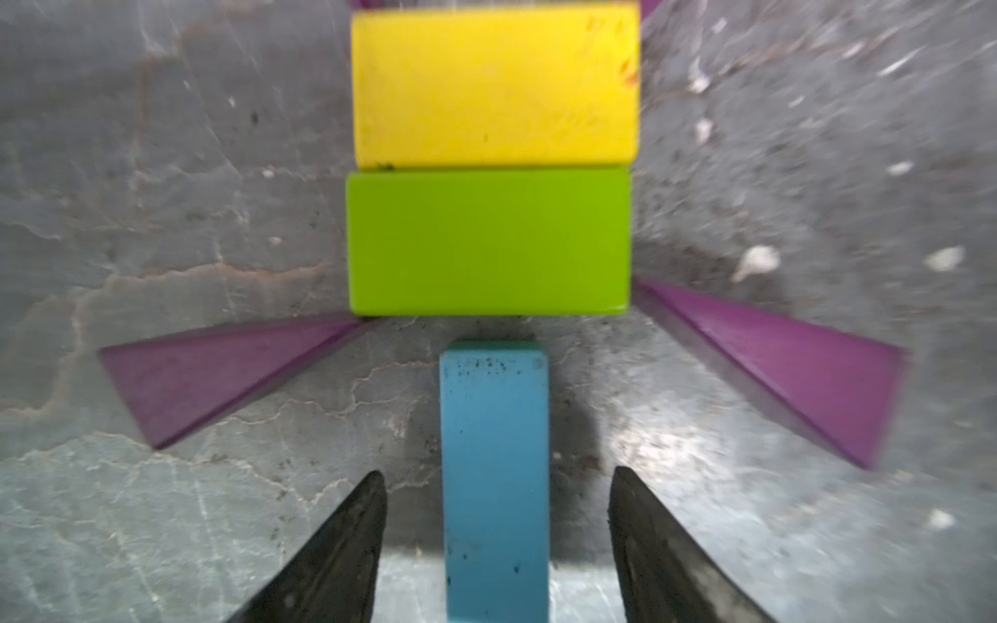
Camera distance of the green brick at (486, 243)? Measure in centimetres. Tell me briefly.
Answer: It's about 7 cm away.
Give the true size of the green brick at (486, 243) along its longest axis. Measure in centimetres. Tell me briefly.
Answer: Best guess, 6 cm.
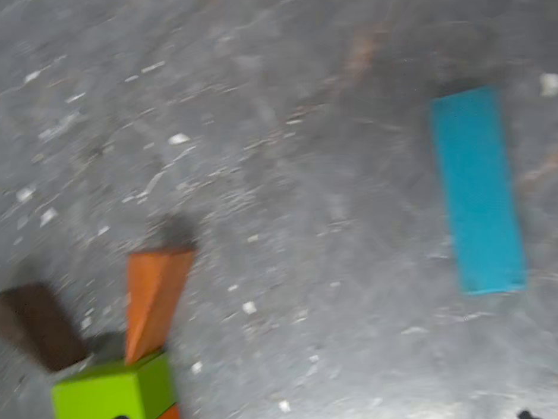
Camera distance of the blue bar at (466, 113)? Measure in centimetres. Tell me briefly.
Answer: It's about 19 cm away.
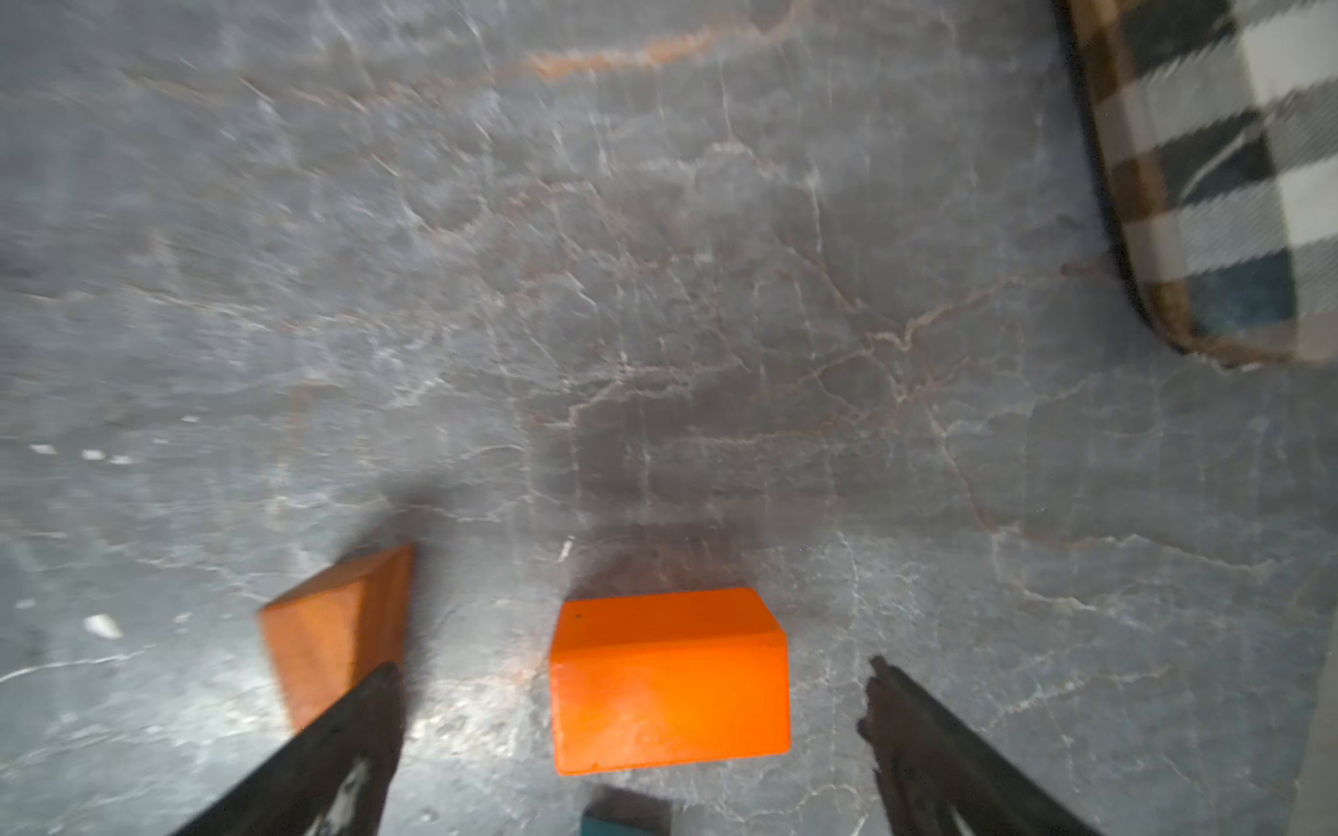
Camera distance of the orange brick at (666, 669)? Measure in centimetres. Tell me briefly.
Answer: It's about 12 cm away.
